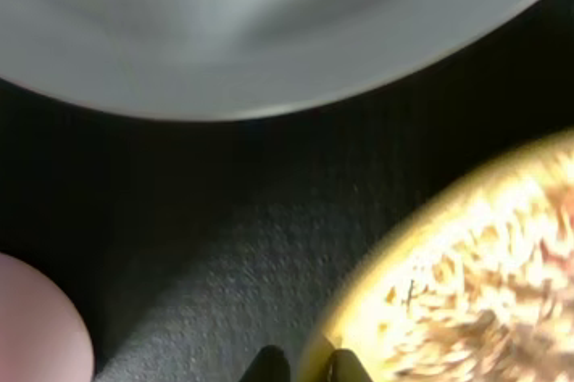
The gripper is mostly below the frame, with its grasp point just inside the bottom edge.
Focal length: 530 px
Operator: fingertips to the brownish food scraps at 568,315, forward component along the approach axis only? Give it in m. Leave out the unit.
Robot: 0.012
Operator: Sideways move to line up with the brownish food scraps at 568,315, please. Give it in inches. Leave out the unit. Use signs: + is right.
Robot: 2.1
